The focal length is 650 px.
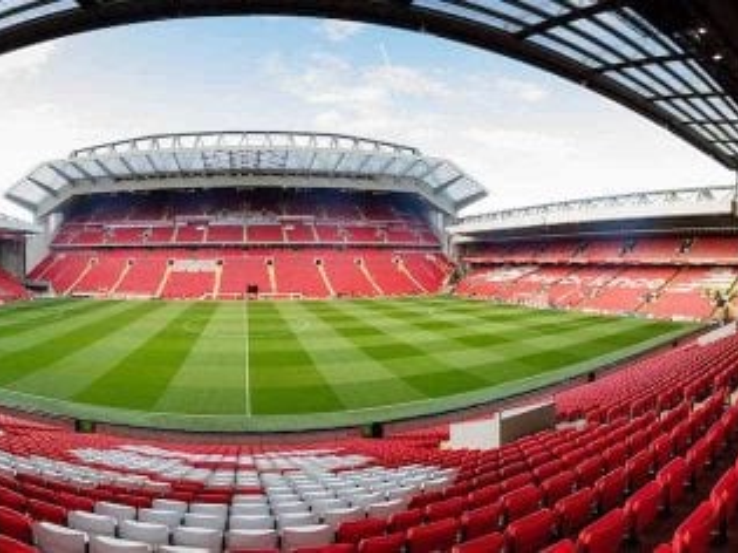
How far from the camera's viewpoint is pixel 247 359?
907 inches

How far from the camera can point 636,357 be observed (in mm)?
23880

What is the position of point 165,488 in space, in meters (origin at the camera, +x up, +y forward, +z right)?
(-2.27, 6.76, -2.19)

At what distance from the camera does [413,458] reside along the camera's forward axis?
32.3ft

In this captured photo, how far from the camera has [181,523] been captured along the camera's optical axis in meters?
5.34

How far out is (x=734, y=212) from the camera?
30748 mm

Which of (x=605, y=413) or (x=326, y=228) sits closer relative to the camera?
(x=605, y=413)

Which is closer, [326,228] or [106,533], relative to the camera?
[106,533]

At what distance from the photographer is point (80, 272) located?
170 feet

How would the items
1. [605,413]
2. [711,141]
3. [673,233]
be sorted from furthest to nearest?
[673,233], [711,141], [605,413]

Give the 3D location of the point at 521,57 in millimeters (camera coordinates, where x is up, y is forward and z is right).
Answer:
(5336, 16722, 3589)

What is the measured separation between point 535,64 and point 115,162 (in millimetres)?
42643

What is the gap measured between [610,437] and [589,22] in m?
8.99

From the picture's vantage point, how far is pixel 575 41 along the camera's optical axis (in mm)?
15277

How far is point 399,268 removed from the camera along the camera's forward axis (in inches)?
2230

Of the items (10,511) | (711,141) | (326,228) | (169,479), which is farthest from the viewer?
(326,228)

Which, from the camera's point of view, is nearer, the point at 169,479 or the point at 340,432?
the point at 169,479

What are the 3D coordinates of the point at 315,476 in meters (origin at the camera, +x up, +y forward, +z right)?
(-2.59, 8.43, -0.73)

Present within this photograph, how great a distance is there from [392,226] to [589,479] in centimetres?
5632

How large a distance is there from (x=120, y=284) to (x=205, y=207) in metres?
12.9

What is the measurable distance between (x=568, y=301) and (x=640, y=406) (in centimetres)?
3056

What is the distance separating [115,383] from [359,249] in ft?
133

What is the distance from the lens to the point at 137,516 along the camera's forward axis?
5301 millimetres
